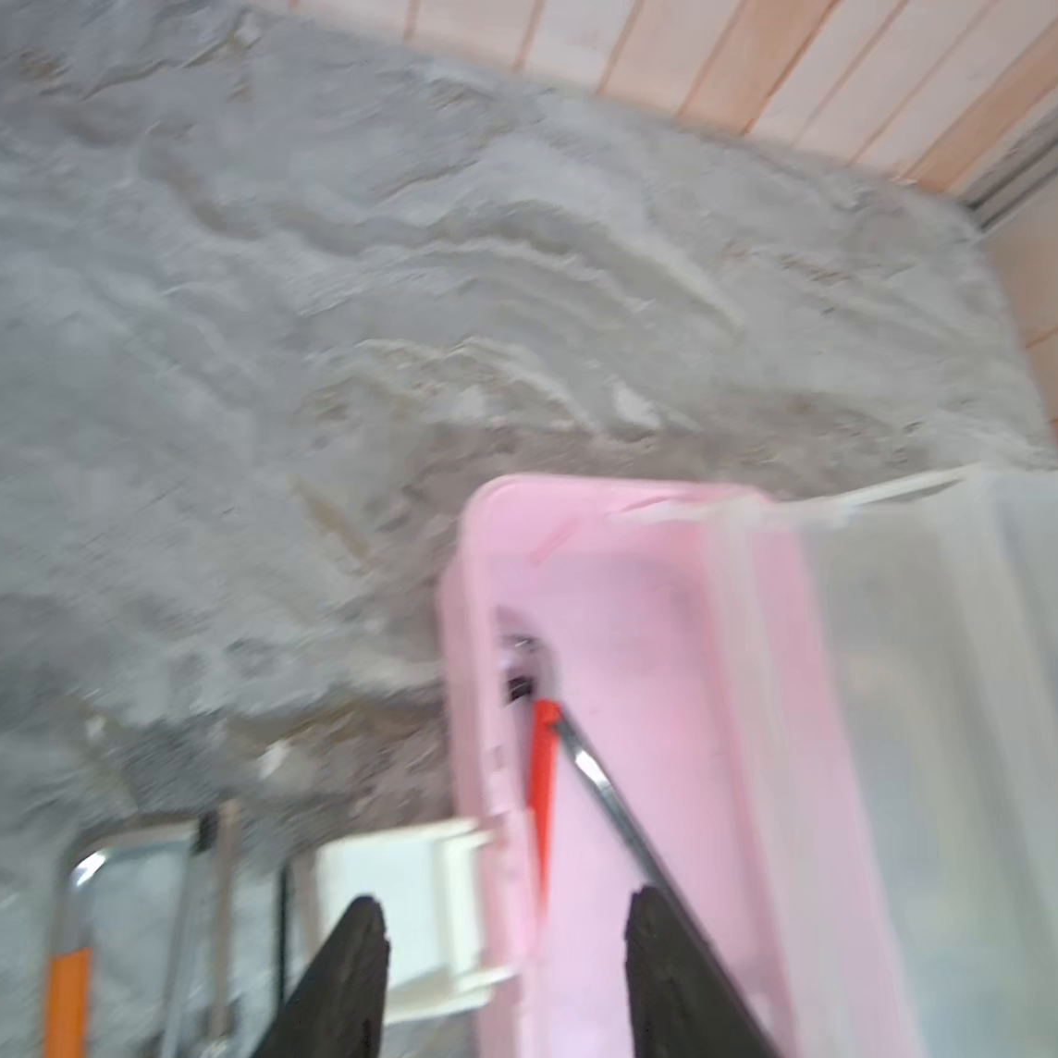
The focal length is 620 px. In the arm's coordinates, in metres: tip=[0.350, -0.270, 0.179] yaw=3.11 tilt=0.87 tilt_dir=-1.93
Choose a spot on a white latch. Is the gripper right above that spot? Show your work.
White latch: pixel (403, 903)
Spot straight below the gripper: (374, 873)
Offset right in the image ≈ 0.009 m
Offset up in the image ≈ -0.008 m
Image right, in the arm's axes = (cos(yaw), sin(yaw)) = (cos(3.11), sin(3.11)) = (-1.000, 0.032)
Image up, in the arm's axes = (-sin(yaw), cos(yaw)) = (-0.032, -1.000)
Move = offset right · image right + offset up · image up = 0.009 · (-1.000, 0.032) + (-0.008) · (-0.032, -1.000) = (-0.009, 0.008) m
Goal = tip + move = (0.350, -0.270) + (-0.009, 0.008) = (0.341, -0.262) m
Distance to move = √((-0.009)² + 0.008²) = 0.012 m
Lined up (within 0.02 m)? 0.012 < 0.02, so yes
